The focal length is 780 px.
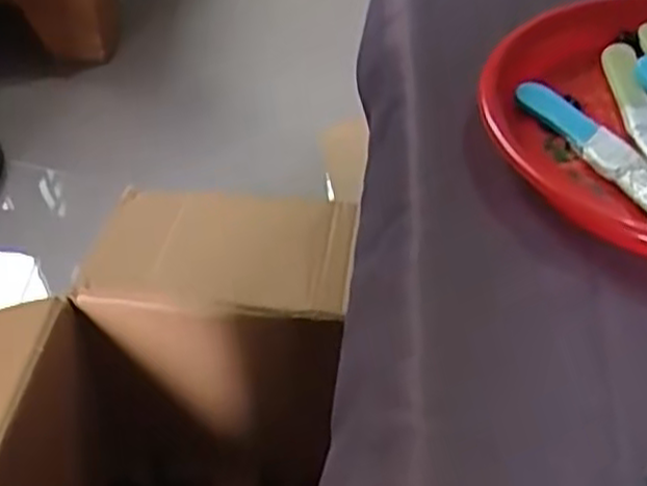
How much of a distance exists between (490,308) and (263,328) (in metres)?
0.350

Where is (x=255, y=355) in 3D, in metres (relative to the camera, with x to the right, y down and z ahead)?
(-0.065, 0.108, 0.741)

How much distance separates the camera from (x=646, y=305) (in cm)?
40.2

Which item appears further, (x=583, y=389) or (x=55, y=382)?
(x=55, y=382)

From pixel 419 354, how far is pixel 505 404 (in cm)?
5.2

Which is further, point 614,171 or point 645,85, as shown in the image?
point 645,85

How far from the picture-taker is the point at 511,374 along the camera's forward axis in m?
0.365

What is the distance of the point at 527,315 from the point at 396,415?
0.273 ft

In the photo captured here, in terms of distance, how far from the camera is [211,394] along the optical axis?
78.3 centimetres

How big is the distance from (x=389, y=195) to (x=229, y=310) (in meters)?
0.239

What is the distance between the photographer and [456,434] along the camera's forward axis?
348 mm

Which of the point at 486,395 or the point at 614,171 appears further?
the point at 614,171

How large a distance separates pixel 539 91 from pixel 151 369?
0.456 meters

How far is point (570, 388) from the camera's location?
1.186ft

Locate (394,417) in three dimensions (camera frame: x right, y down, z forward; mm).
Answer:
(34, 83, 370)

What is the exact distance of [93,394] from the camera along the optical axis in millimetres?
799

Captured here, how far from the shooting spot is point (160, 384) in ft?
2.570

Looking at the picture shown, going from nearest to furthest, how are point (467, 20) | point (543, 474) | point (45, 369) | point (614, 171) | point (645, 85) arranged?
1. point (543, 474)
2. point (614, 171)
3. point (645, 85)
4. point (467, 20)
5. point (45, 369)

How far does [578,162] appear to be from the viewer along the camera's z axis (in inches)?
18.98

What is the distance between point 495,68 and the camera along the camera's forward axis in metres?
0.516

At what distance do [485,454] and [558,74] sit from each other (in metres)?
0.302

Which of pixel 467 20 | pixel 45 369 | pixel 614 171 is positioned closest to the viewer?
pixel 614 171

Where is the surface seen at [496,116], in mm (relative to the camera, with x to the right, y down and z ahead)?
(108, -79, 509)
